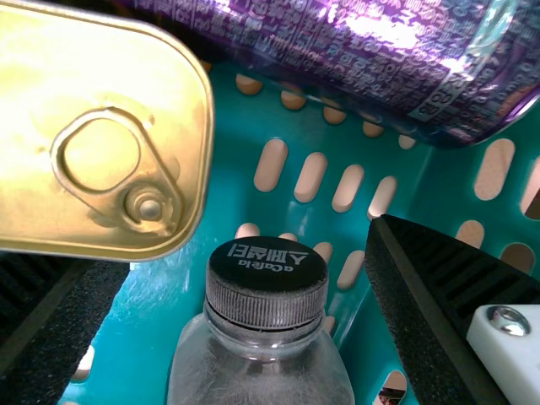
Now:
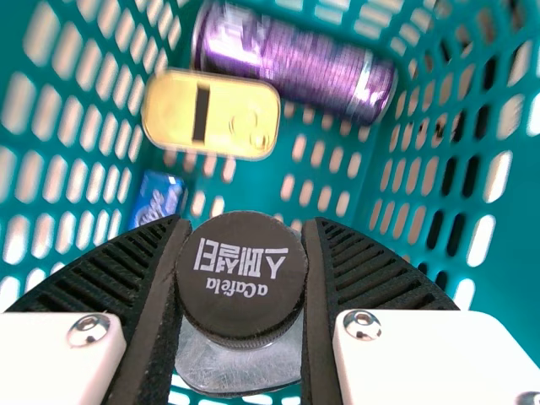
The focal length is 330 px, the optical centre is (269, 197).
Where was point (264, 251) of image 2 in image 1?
moved
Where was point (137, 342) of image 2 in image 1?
on the gripper
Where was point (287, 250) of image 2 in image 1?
moved
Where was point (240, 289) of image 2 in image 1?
moved
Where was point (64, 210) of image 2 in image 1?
out of view
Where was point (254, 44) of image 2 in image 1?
out of view
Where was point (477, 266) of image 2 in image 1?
out of view
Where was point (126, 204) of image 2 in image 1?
out of view
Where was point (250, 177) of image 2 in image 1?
hidden
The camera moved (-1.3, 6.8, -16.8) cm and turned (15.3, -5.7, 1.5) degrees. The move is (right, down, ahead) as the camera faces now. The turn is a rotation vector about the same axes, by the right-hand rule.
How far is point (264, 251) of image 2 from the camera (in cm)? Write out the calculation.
Match in image 1: it moved, so can't triangulate
Depth ≈ 9.9 cm
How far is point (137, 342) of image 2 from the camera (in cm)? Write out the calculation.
Match in image 1: it moves with the camera, so can't triangulate
Depth ≈ 7.1 cm
